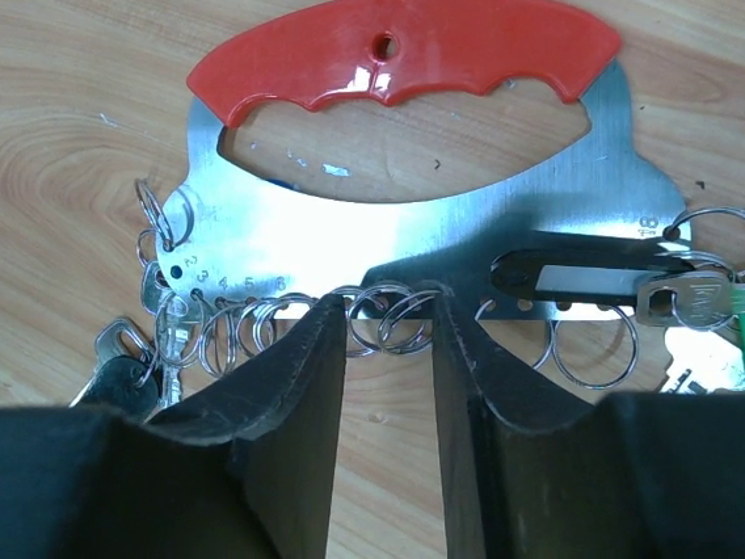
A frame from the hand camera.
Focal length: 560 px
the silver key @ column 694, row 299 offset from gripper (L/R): right 7.8 cm
